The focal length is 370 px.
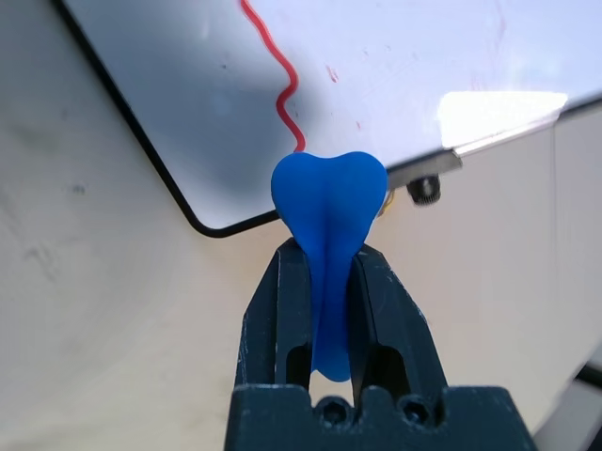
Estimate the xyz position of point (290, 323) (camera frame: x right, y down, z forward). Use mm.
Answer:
(-1, 22, 81)

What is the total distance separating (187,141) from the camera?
16.8 centimetres

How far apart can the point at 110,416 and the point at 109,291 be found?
63mm

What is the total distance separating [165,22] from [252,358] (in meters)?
0.137

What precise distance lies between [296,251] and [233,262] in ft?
0.327

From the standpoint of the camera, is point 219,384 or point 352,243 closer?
point 352,243

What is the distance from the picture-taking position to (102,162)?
0.163 m

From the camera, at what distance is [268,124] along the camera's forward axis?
0.539 ft

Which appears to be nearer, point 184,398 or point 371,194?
point 371,194

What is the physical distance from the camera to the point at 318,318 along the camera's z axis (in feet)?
0.358

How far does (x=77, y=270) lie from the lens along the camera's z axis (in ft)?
0.533

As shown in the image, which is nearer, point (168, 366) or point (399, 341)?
point (399, 341)

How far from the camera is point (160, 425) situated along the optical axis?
0.627ft

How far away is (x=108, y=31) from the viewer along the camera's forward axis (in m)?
0.150

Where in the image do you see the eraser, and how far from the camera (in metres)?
(329, 202), 0.104 metres

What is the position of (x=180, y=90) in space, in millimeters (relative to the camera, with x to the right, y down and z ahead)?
(-50, -58, 159)

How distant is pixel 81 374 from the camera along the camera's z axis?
0.554 feet

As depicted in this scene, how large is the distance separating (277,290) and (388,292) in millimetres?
28
